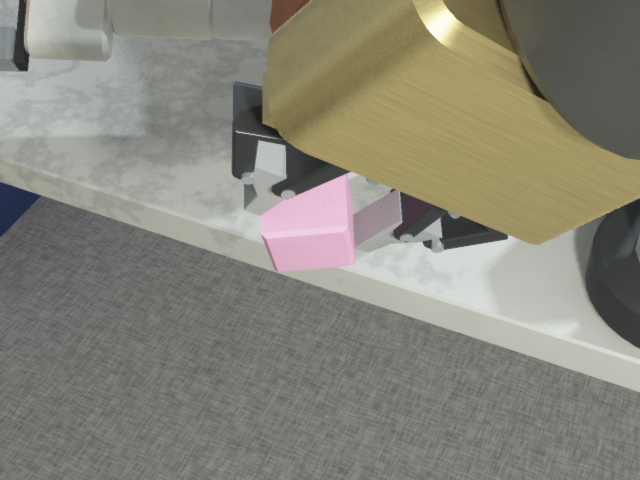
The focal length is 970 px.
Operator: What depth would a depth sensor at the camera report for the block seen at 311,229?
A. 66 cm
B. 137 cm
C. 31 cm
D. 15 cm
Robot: C
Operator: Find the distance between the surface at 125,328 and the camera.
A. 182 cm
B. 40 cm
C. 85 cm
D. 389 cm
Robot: A
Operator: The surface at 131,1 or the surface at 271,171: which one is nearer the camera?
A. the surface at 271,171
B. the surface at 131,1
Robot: A
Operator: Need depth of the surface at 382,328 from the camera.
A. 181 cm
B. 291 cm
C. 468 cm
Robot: A
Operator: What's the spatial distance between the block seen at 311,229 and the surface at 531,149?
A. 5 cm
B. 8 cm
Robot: B
